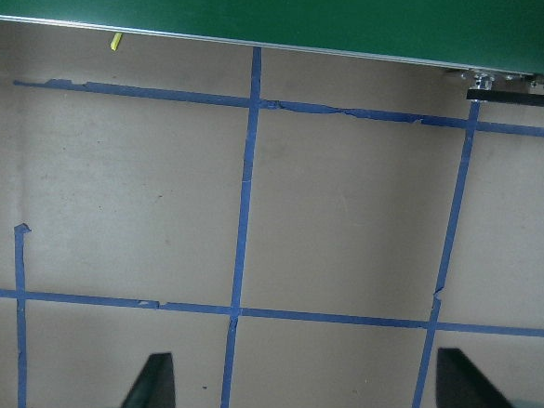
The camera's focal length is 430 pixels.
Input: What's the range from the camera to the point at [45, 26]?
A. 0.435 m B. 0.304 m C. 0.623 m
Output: A
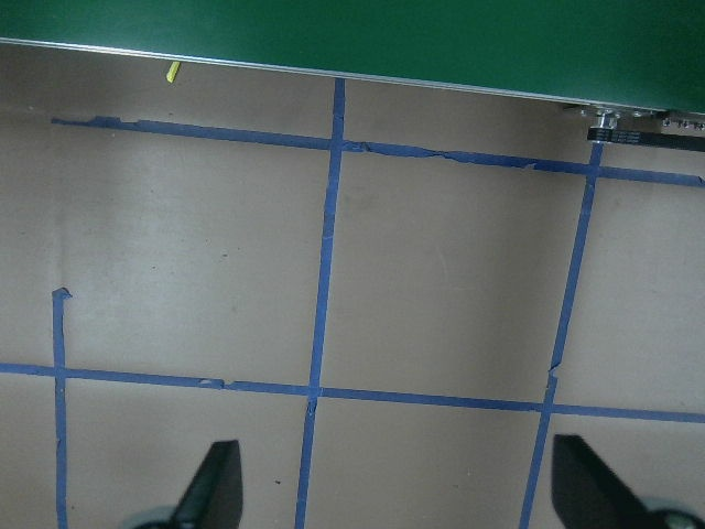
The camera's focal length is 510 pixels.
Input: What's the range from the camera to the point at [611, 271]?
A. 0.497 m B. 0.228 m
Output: A
